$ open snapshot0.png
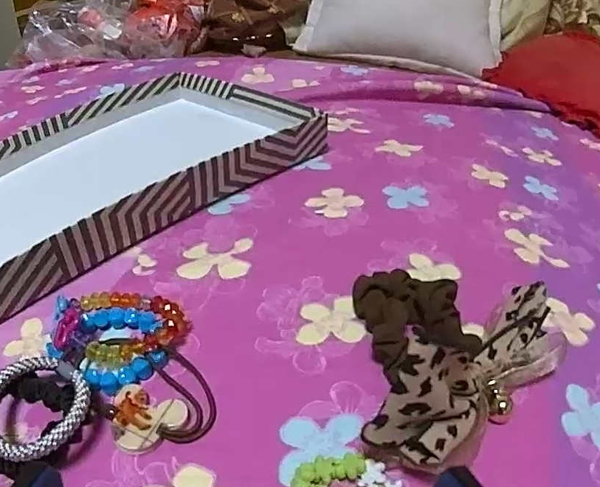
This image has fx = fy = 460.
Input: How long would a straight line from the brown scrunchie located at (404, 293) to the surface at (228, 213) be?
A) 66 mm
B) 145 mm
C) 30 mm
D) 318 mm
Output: B
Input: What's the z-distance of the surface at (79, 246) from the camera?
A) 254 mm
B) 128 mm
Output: A
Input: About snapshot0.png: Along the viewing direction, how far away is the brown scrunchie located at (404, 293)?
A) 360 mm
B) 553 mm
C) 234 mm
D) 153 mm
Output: C
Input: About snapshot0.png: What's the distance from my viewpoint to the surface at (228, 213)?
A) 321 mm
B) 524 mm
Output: A
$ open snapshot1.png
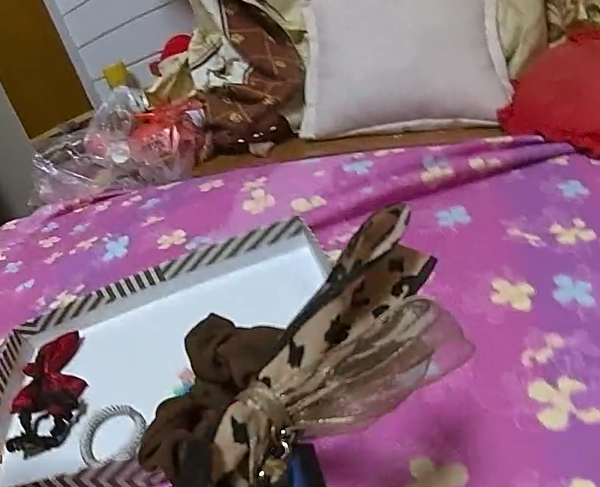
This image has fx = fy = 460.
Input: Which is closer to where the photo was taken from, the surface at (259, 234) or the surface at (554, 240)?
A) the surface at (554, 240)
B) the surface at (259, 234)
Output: A
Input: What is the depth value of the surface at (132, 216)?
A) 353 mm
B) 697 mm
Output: B
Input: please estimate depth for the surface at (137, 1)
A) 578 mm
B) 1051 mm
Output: B
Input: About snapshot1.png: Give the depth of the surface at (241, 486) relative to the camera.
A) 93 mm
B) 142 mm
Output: A
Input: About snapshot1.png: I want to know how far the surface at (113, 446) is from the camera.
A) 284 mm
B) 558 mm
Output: A
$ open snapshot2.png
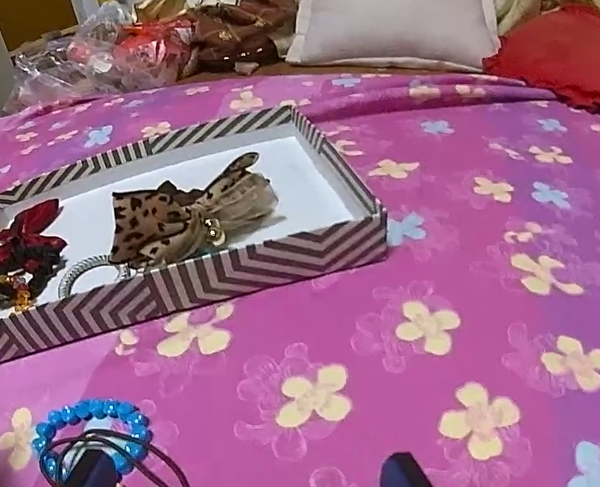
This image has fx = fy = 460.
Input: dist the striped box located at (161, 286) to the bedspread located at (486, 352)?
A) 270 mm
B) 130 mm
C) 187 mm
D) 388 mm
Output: C
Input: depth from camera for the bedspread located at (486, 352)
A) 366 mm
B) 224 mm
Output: B
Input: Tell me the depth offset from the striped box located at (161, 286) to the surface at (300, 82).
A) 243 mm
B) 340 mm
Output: B
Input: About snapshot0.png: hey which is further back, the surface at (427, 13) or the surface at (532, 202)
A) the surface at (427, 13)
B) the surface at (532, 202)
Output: A
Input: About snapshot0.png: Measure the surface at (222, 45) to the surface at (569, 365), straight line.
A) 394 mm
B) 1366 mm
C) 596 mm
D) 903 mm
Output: D
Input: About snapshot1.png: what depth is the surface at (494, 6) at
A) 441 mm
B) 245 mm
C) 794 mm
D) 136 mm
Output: C
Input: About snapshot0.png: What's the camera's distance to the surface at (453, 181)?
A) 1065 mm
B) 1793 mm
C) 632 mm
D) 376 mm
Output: D
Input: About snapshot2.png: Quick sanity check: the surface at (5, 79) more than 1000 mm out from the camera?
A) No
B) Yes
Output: B
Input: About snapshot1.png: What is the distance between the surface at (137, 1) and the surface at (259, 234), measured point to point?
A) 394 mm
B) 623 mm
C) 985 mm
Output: C
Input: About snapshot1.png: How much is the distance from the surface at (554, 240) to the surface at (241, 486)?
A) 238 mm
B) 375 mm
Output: B
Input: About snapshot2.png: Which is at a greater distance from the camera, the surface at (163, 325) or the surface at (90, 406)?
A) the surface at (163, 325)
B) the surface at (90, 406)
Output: A
